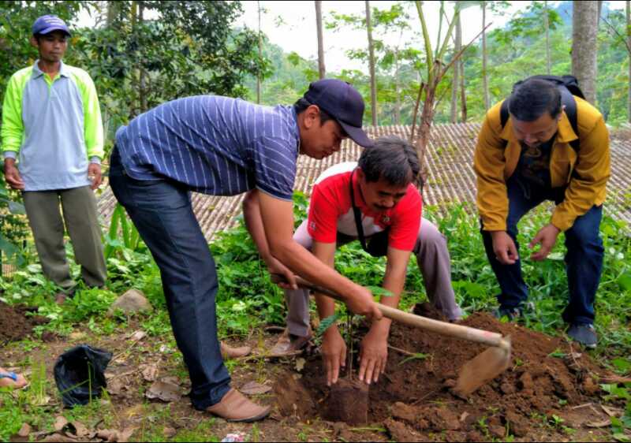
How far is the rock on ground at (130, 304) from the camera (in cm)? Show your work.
Edge pixels: (108, 311), (151, 305)
Physical size ≈ 29.1 cm
Size in pixels = √((151 − 108)² + (311 − 305)²) = 43 px
Focal length ≈ 600 px
Distance from the camera = focal length × physical size / size in pixels = 600 × 29.1 / 43 = 406.0 cm
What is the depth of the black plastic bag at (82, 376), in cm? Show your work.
Edge pixels: (82, 344), (82, 405)
Physical size ≈ 28.9 cm
Size in pixels = 405 − 344 = 61 px
Distance from the camera = focal length × physical size / size in pixels = 600 × 28.9 / 61 = 284.3 cm
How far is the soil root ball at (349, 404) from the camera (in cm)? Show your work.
Edge pixels: (346, 378), (346, 424)
Physical size ≈ 21.0 cm
Size in pixels = 424 − 378 = 46 px
Distance from the camera = focal length × physical size / size in pixels = 600 × 21.0 / 46 = 273.9 cm
